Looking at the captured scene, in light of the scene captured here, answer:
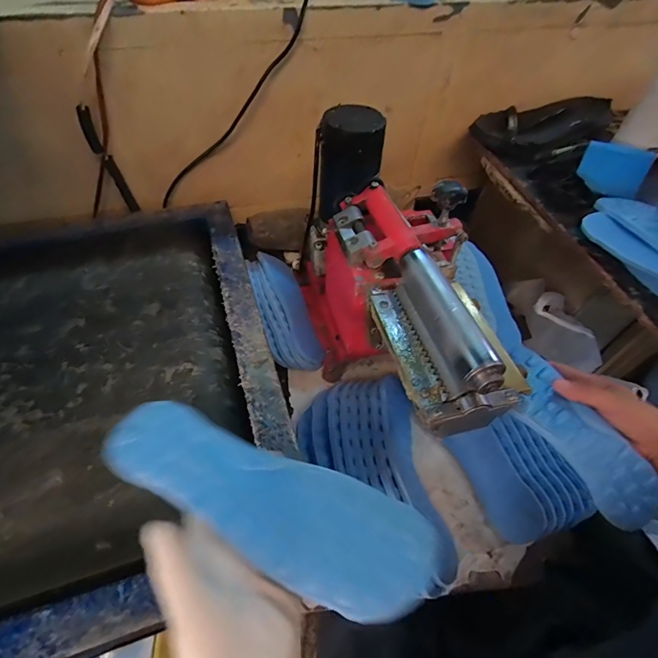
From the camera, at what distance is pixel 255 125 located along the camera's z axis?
0.67 metres

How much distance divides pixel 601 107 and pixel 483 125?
11.58 inches

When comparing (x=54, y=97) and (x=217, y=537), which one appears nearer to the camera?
(x=217, y=537)

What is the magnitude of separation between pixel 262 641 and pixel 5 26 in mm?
693

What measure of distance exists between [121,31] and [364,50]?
34.0cm

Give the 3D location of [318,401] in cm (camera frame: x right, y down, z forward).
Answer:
(-1.5, 10.1, 54.2)

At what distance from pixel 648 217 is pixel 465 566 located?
0.54 metres

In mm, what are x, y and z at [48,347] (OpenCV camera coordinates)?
(-362, 24, 504)

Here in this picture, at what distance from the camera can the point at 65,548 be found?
1.221 feet

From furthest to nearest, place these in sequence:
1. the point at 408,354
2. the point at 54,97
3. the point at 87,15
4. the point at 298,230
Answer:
the point at 298,230 → the point at 54,97 → the point at 87,15 → the point at 408,354

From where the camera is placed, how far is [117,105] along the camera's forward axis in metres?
0.56

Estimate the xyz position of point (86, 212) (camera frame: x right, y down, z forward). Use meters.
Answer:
(-0.404, -0.194, 0.650)

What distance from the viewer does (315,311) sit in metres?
0.67

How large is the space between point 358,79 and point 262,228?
0.966ft

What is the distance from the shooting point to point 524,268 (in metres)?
0.79

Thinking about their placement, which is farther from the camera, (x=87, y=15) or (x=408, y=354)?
(x=87, y=15)

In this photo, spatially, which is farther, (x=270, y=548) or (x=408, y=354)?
(x=408, y=354)

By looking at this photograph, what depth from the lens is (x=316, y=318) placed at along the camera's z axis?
66.9 cm

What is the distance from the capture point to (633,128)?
2.336 ft

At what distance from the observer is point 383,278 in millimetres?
463

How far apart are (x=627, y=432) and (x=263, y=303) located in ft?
1.63

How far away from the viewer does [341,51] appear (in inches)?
23.42

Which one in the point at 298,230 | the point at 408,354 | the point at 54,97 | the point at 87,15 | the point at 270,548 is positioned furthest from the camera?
the point at 298,230
